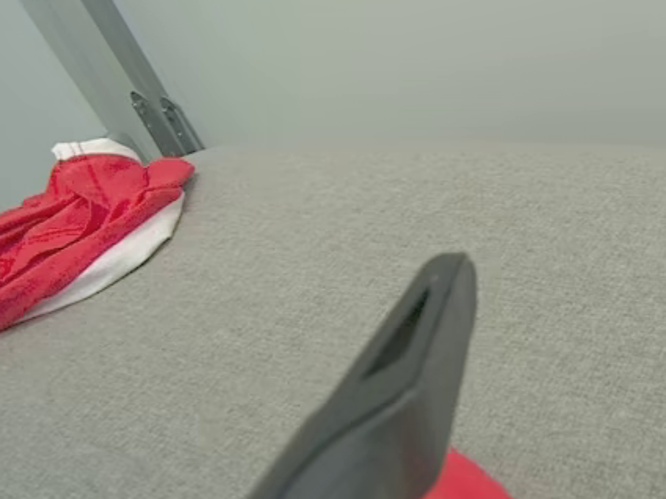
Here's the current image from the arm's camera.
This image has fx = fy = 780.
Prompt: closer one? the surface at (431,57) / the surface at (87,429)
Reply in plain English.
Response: The surface at (87,429) is closest.

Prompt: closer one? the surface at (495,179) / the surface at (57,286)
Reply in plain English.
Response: The surface at (495,179) is closest.

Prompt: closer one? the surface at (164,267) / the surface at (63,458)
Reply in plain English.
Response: The surface at (63,458) is closest.

